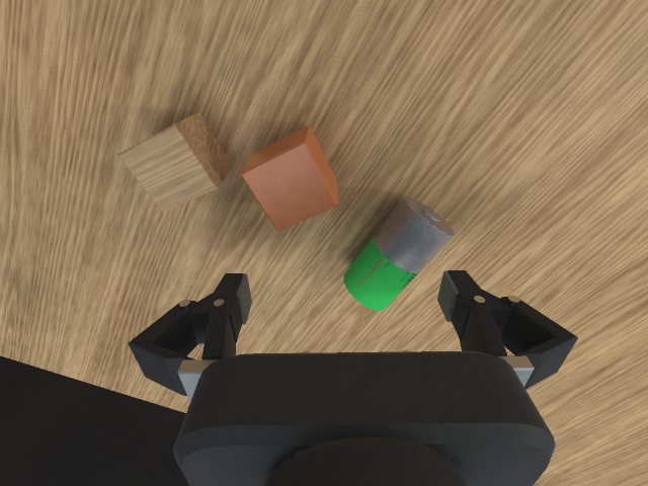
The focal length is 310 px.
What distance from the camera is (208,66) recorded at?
0.147 meters

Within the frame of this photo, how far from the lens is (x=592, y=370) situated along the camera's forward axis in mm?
261

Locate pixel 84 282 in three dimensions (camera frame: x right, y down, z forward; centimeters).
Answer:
(-16.6, 2.8, 21.7)

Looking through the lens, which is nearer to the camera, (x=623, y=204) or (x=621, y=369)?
(x=623, y=204)

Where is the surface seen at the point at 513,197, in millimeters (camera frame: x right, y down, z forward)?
(110, -26, 181)

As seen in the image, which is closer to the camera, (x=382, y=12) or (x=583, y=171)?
(x=382, y=12)

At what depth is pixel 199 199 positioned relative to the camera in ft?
0.601

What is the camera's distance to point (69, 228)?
194 millimetres

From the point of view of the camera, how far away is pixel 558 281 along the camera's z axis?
0.212 metres

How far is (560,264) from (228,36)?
234 millimetres

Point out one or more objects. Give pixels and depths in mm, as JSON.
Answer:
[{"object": "battery", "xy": [397, 254], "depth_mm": 165}, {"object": "block", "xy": [178, 163], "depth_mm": 140}, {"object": "cube", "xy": [292, 179], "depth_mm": 141}]

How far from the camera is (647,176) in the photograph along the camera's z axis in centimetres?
17.3

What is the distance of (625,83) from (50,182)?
0.304 m

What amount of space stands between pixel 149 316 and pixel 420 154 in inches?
8.59

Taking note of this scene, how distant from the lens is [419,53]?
0.144 m

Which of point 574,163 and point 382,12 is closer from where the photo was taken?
point 382,12

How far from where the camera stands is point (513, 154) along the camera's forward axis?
16.8 centimetres

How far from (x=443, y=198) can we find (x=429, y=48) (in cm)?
7.7
